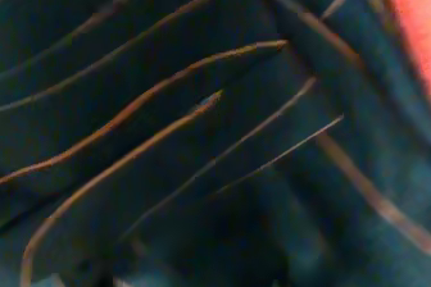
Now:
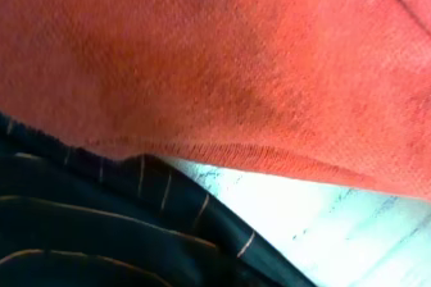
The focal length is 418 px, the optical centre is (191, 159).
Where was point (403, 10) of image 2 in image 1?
out of view
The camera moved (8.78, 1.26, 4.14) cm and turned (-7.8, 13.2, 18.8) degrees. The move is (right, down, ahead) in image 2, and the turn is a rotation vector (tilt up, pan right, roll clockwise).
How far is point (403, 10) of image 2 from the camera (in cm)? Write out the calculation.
In image 1: out of view, so can't triangulate
Estimated depth ≈ 6.8 cm
